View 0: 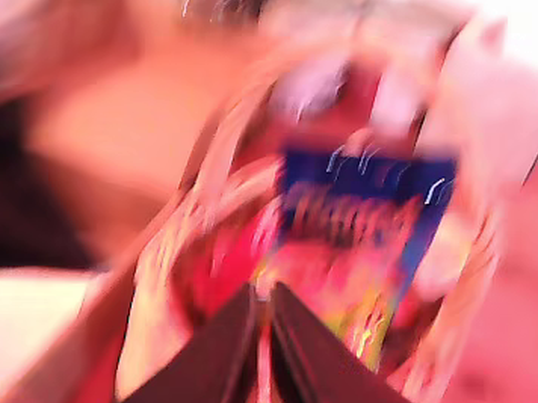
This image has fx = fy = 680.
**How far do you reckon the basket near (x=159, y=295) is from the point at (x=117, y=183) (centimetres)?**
18.1 centimetres

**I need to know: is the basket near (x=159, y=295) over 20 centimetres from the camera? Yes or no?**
yes

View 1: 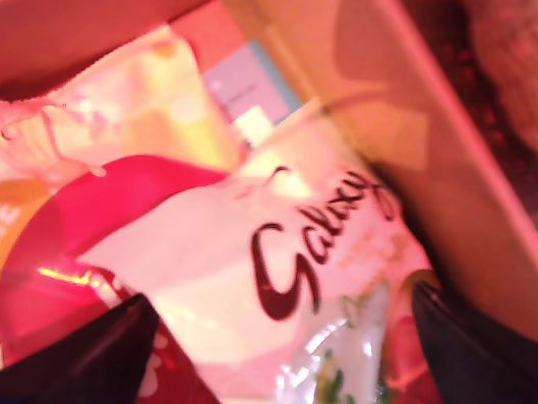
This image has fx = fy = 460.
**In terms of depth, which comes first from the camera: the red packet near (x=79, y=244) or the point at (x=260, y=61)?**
the red packet near (x=79, y=244)

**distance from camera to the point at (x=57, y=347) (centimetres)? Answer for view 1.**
9.6 centimetres

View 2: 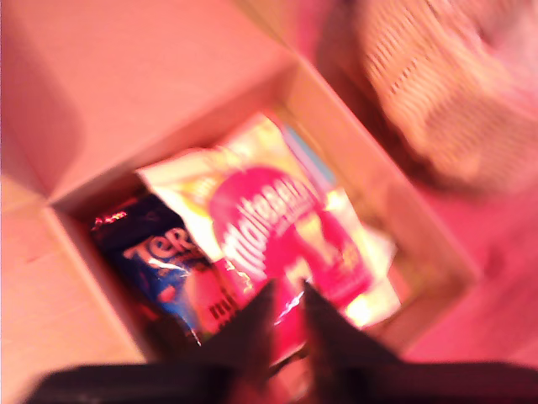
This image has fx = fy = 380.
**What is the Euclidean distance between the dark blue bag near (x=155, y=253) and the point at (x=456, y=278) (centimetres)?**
20.9 centimetres

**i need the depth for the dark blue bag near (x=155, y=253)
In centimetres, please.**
24.9 centimetres

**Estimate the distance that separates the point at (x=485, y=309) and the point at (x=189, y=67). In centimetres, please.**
29.4 centimetres

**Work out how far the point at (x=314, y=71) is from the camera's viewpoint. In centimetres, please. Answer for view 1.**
17.3 centimetres

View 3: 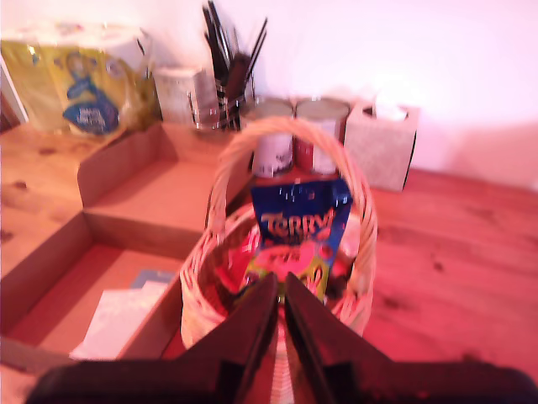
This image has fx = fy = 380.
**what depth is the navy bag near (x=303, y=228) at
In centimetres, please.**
39.0 centimetres

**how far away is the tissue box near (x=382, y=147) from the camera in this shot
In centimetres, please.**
63.3 centimetres

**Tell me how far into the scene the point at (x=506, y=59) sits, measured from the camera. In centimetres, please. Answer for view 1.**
17.2 centimetres

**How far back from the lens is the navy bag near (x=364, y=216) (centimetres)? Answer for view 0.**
40.9 centimetres

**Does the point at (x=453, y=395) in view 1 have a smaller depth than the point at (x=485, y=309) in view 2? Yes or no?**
yes

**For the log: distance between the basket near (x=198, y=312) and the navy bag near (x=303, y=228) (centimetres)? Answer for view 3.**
13.5 centimetres

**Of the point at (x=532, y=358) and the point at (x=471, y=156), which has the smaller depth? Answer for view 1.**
the point at (x=532, y=358)

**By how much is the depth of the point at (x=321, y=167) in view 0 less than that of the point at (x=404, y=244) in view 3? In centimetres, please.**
14.9 centimetres

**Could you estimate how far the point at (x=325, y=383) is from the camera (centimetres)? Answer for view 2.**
8.7 centimetres

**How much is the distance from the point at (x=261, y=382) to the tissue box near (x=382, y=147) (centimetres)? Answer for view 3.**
58.5 centimetres

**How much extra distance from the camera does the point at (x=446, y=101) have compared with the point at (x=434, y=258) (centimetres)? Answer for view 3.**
11.2 centimetres

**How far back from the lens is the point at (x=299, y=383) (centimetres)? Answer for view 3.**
10.1 centimetres

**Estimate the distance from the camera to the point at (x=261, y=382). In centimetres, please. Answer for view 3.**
9.4 centimetres

